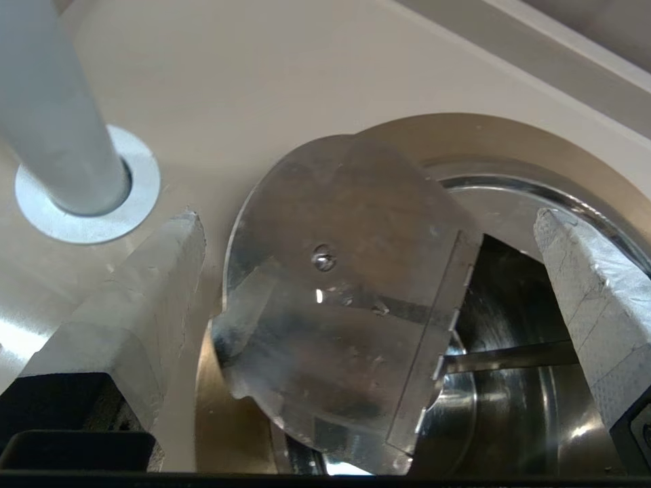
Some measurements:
the white pole at (55, 136) depth estimate = 5.6 inches
farther one between the point at (591, 130) and the point at (173, 459) = the point at (591, 130)
distance camera to the stainless lid at (332, 318) = 7.2 inches
distance between the white pole at (55, 136) and the stainless lid at (332, 318) = 4.6 inches
the point at (278, 313) distance from viewpoint = 6.6 inches
larger camera distance the point at (481, 87) or the point at (332, 226) = the point at (481, 87)
camera depth of the point at (541, 178) = 10.2 inches
